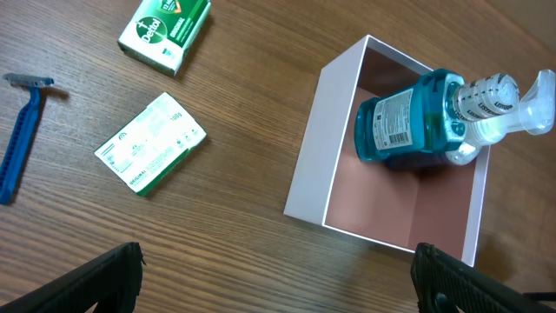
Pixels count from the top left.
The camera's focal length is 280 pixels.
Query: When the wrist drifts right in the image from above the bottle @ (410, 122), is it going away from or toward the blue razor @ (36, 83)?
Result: away from
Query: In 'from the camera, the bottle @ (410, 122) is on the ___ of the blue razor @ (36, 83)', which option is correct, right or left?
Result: right
